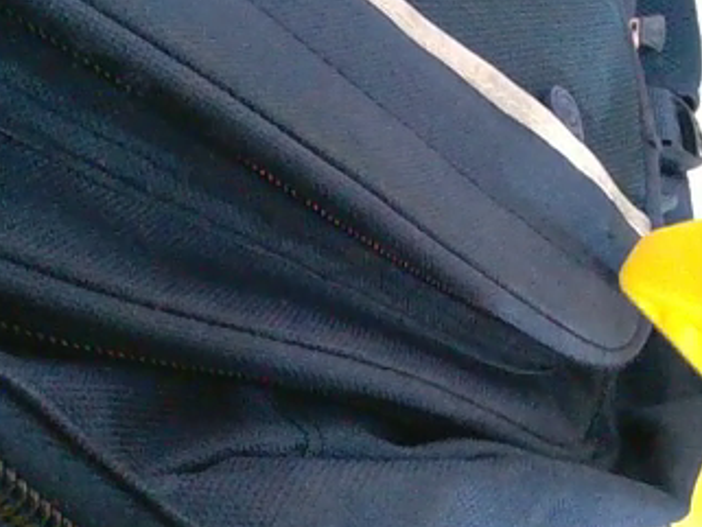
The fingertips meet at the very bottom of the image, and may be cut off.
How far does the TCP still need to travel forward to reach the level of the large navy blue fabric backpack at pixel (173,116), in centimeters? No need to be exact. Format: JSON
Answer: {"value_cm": 4}
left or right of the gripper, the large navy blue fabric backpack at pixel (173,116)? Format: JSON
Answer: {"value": "left"}
